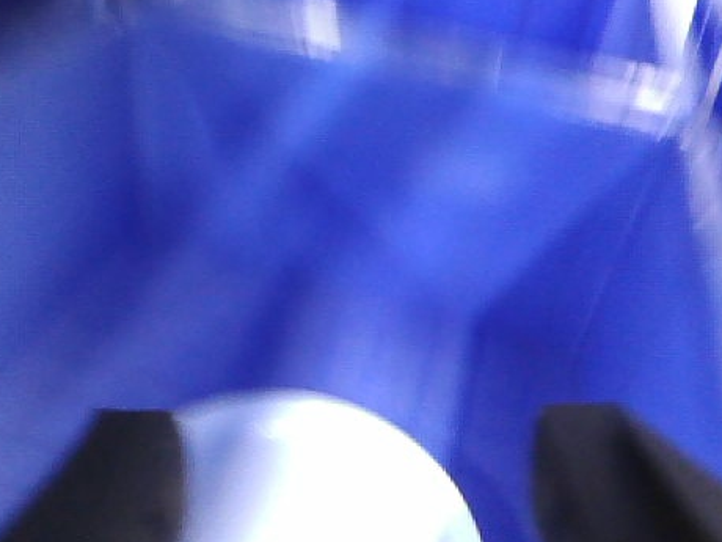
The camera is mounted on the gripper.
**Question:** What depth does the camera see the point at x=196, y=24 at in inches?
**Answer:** 18.3 inches

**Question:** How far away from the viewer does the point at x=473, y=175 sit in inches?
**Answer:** 18.2 inches

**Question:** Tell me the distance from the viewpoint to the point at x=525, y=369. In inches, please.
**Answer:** 19.5 inches

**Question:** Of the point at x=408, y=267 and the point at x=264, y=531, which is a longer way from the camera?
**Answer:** The point at x=408, y=267

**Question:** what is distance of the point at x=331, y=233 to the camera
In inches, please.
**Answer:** 20.1 inches

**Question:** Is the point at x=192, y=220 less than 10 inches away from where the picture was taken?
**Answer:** No

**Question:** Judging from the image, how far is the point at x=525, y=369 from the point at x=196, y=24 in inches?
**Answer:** 11.6 inches

